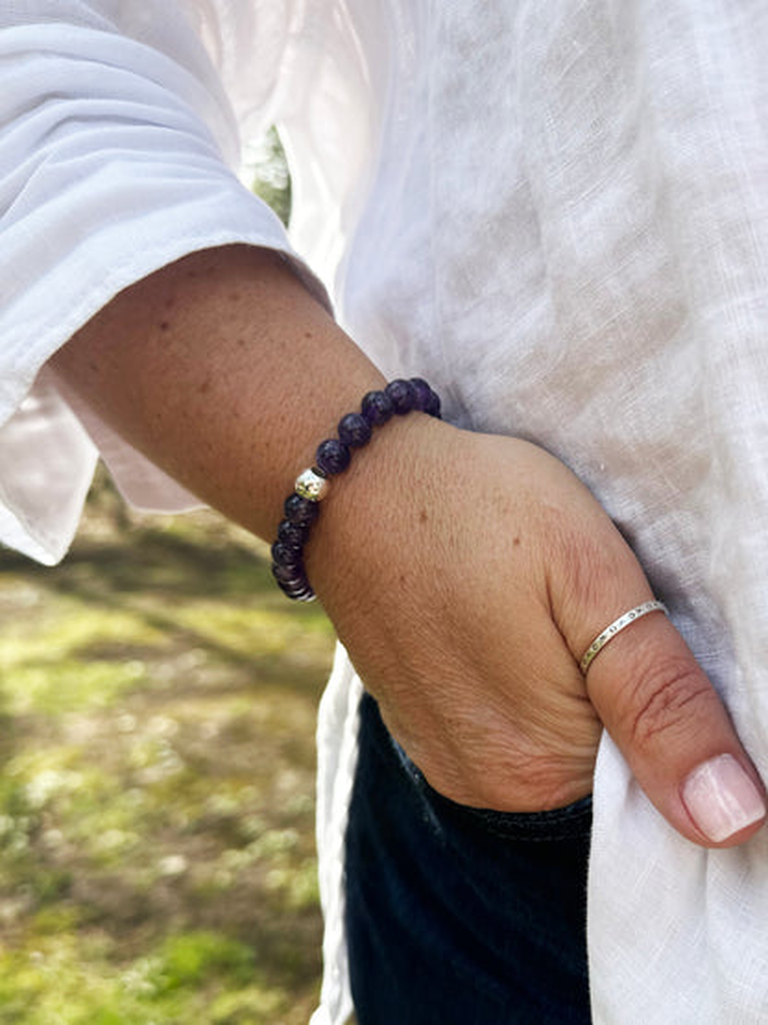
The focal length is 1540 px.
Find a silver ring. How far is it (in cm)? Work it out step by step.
Pixel: (617, 630)
Edge pixels: (578, 663), (654, 601)
Size in pixels = sqrt((654 - 578)**2 + (663 - 601)**2) = 98 px
True size ~ 2.0 cm
Distance = focal length * true size / size in pixels = 1540 * 2.0 / 98 = 31.4 cm
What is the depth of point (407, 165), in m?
0.38
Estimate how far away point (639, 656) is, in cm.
30.8
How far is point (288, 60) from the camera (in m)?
0.43
